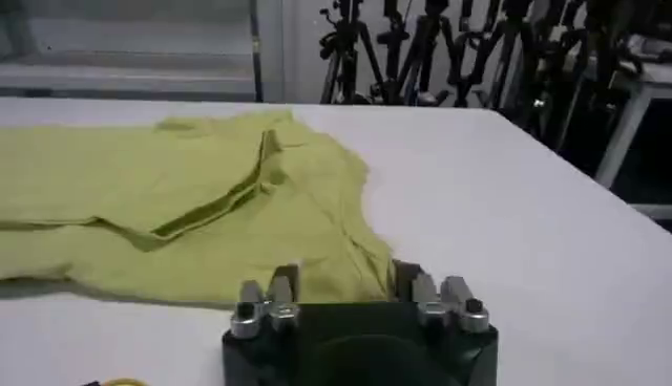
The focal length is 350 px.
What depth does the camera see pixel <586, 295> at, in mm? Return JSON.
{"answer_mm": 226}
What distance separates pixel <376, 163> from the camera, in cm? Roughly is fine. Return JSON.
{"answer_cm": 40}
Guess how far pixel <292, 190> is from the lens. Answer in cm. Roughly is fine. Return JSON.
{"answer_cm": 31}
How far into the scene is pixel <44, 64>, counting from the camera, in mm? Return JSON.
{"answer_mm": 1098}
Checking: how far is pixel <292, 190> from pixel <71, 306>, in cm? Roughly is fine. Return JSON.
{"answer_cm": 17}
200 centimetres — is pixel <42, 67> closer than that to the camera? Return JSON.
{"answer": true}
